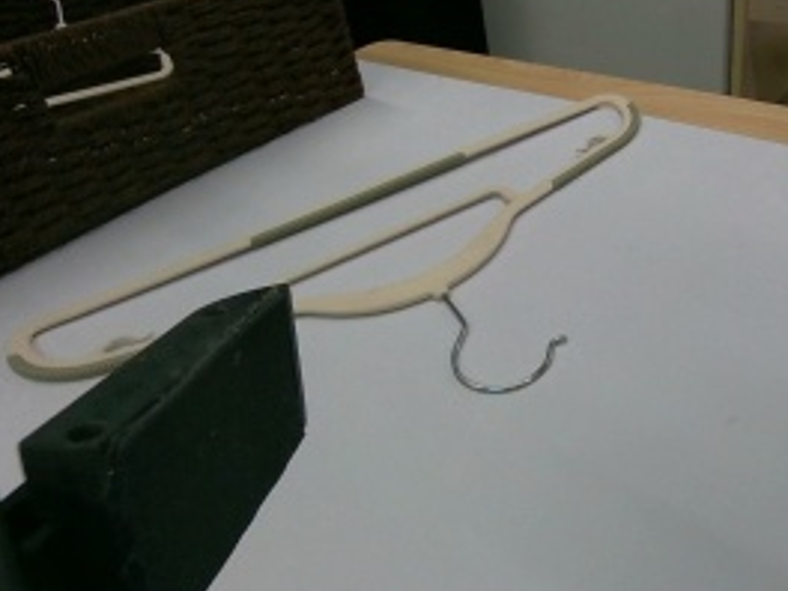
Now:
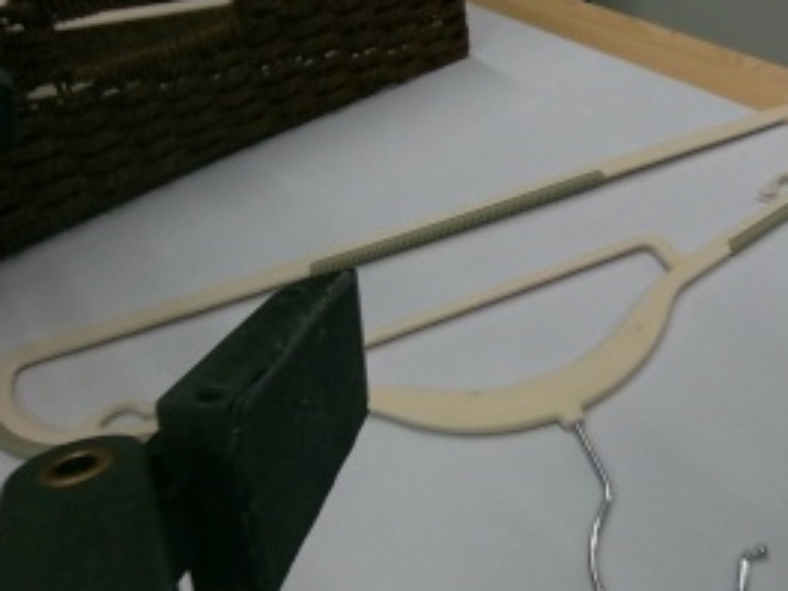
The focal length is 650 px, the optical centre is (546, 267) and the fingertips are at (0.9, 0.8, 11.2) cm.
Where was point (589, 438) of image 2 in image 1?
[454, 301]
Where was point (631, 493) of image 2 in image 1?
[482, 326]
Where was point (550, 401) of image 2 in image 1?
[425, 286]
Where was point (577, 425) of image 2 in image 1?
[445, 296]
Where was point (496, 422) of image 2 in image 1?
[388, 302]
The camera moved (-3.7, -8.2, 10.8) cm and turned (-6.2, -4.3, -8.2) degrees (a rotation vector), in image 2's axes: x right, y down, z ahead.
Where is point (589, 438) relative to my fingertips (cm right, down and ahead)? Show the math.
Match in image 1: (454, 301)
Lens distortion: small
With the camera's turn undone = (454, 301) rotated by (6.2, 4.3, 8.2) degrees = (504, 221)
Parallax in y = 221 − 438 = -217 px
Pixels from centre = 221 − 267 = -46 px
Depth = (focal length × move down − pixels from centre × move ahead) / parallax = (650 × (-8.2) − (-46) × 10.8) / (-217) = (-5330 − (-496.8)) / (-217) = -4833.2 / (-217) = 22.3 cm
Right of the camera = (x − centre x) × depth / focal length = (589 − 546) × 22.3 / 650 = 1.5 cm
Down from the camera = (y − centre y) × depth / focal length = (438 − 267) × 22.3 / 650 = 5.9 cm
From the fingertips = (right, down, depth) − fingertips = (1.5, 5.9, 22.3) − (0.9, 0.8, 11.2) = (0.6, 5.1, 11.1) cm
Between the fingers? no
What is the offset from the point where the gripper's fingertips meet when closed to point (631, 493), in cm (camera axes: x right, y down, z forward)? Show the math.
Match in image 1: (482, 326)
Lens distortion: small
With the camera's turn undone = (482, 326) rotated by (6.2, 4.3, 8.2) degrees = (528, 249)
Parallax in y = 249 − 493 = -244 px
Pixels from centre = 249 − 267 = -18 px
Depth = (focal length × move down − pixels from centre × move ahead) / parallax = (650 × (-8.2) − (-18) × 10.8) / (-244) = (-5330 − (-194.4)) / (-244) = -5135.6 / (-244) = 21.0 cm
Right of the camera = (x − centre x) × depth / focal length = (631 − 546) × 21.0 / 650 = 2.7 cm
Down from the camera = (y − centre y) × depth / focal length = (493 − 267) × 21.0 / 650 = 7.3 cm
From the fingertips = (right, down, depth) − fingertips = (2.7, 7.3, 21.0) − (0.9, 0.8, 11.2) = (1.8, 6.5, 9.8) cm
Between the fingers? no
